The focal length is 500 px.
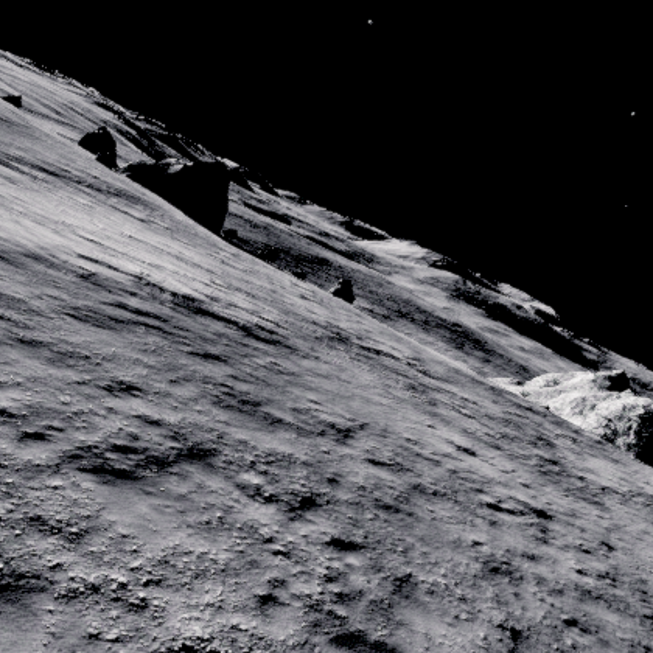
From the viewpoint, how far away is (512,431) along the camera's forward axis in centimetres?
2301

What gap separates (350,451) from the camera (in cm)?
1221

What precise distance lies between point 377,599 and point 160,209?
110 feet

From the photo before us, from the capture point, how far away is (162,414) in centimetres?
936

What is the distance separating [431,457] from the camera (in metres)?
14.7

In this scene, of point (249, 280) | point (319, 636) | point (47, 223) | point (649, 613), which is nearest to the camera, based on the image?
point (319, 636)

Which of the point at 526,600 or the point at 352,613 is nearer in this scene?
the point at 352,613

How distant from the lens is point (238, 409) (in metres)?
11.3

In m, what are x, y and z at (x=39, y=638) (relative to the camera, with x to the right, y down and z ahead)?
(-2.74, 2.98, 4.40)

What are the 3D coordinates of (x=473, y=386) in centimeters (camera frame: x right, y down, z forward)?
(824, 352, 2881)

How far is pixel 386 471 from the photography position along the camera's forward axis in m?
12.1

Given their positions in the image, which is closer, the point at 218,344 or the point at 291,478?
the point at 291,478

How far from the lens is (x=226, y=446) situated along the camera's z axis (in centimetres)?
943

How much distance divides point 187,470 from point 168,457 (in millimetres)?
390

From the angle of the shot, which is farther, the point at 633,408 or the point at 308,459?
the point at 633,408

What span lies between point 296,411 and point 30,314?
21.9 ft

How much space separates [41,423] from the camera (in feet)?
23.9

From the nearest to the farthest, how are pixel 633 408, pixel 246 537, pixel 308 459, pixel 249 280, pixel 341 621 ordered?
pixel 341 621 < pixel 246 537 < pixel 308 459 < pixel 249 280 < pixel 633 408

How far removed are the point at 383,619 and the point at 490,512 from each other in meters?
6.87

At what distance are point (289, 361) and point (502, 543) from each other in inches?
328

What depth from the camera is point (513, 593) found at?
973 centimetres

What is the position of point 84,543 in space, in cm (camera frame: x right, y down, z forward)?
(-292, 263, 566)

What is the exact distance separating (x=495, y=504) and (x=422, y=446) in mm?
2552
